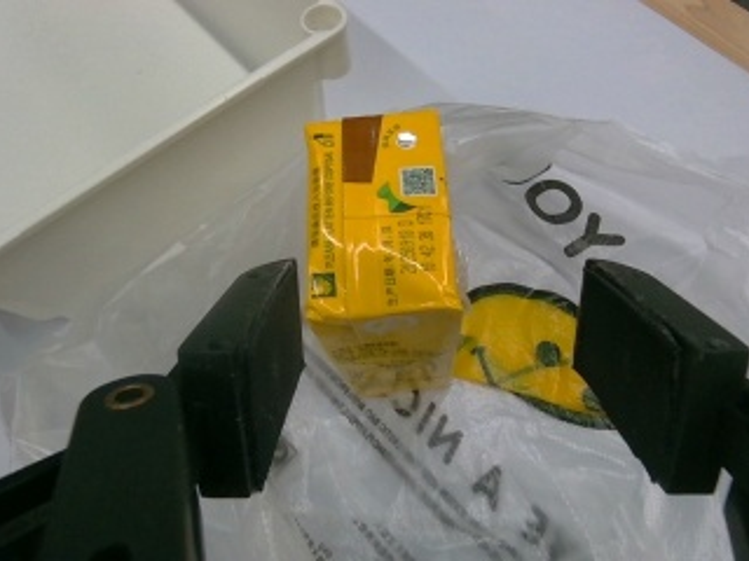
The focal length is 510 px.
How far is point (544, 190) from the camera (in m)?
0.25
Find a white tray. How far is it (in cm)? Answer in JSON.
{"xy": [111, 111], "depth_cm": 28.6}
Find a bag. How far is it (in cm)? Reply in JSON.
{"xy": [464, 473], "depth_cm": 21.1}
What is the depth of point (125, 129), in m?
0.28
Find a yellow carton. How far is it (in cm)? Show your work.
Location: (382, 305)
Endpoints: (309, 261), (453, 247)
Span in the image = √((453 - 309)² + (261 - 247)²) = 145 px
Physical span ≈ 3.8 cm
Distance = focal length · physical span / span in the image = 510 · 3.8 / 145 = 13.4 cm
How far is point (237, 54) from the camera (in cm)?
30.0
